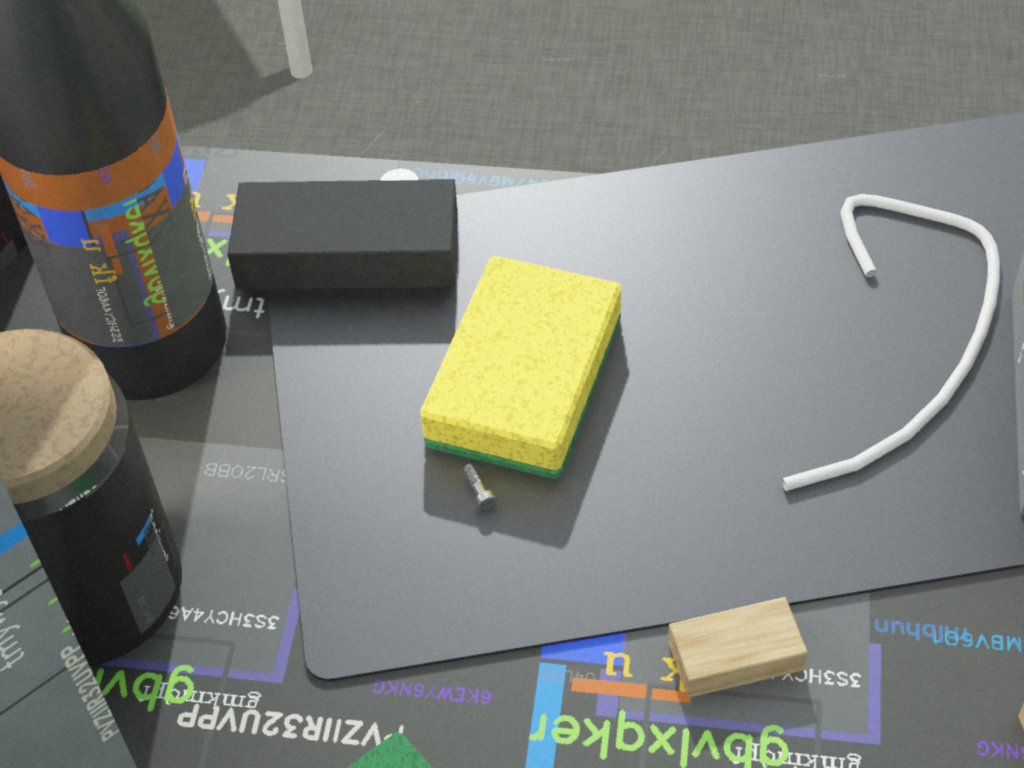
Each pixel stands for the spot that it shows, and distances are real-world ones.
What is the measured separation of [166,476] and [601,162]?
140.1 cm

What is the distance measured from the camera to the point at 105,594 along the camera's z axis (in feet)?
2.291

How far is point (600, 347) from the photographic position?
0.805 meters

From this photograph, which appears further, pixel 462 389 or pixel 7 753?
pixel 462 389

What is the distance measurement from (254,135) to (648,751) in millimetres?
1601

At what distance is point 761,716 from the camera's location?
0.712 metres

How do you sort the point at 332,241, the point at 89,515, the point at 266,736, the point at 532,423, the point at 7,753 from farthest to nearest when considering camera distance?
the point at 332,241 → the point at 532,423 → the point at 266,736 → the point at 89,515 → the point at 7,753

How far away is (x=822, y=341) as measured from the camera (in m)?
0.828

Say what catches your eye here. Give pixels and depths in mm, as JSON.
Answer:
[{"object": "block", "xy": [737, 647], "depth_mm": 714}, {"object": "box", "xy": [344, 234], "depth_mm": 847}]

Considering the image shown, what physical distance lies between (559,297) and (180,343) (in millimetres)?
177

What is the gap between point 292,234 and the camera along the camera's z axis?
0.848m

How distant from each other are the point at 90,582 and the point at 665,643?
0.779 feet

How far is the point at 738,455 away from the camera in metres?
0.789

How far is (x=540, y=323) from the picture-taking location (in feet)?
2.650

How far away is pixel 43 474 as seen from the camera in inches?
25.01

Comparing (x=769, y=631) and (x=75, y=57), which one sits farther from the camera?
(x=769, y=631)

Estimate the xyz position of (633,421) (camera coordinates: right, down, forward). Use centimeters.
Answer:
(5.6, 1.7, 80.3)

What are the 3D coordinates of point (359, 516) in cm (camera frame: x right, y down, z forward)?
(-6.8, 5.9, 77.7)
